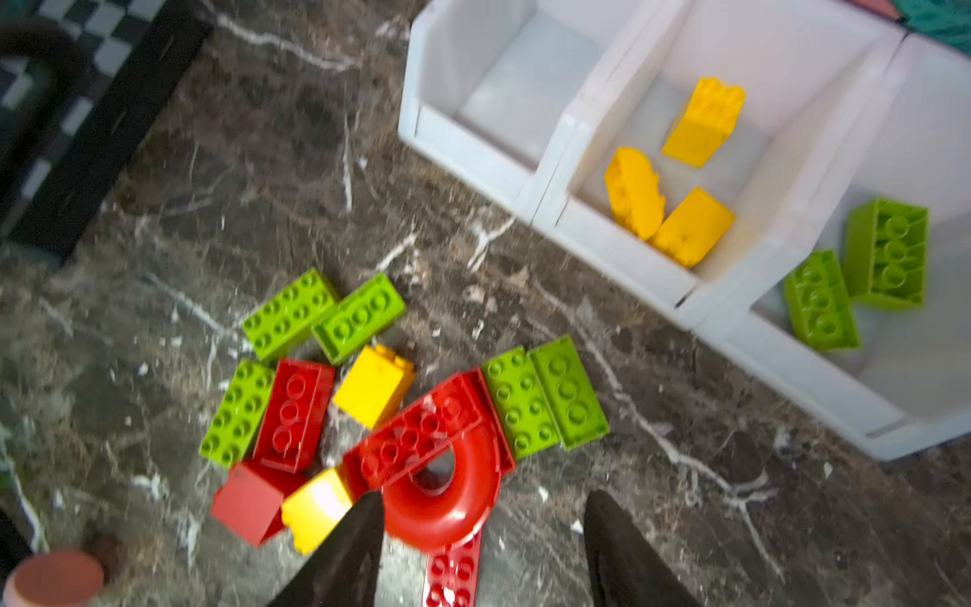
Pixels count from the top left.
Camera's view: is rightward or leftward the way to push the yellow lego at pixel (706, 123) so it ends up touching the yellow brick at pixel (379, 380)? -> leftward
Suppose a hand passes sideways just in front of the lens, blocking the yellow lego at pixel (706, 123) later than the studs-up lime brick at pixel (234, 426). From which side, right or left, did it enter? -> left
Viewed from the camera, which direction does the narrow lime green brick at pixel (571, 397) move if it trades places with the studs-up lime brick at pixel (234, 426): left or right? -> left
Cropping away the lower part of the picture bit by bit, which of the yellow brick at pixel (379, 380) or the yellow lego at pixel (706, 123) is the last to remain? -> the yellow lego
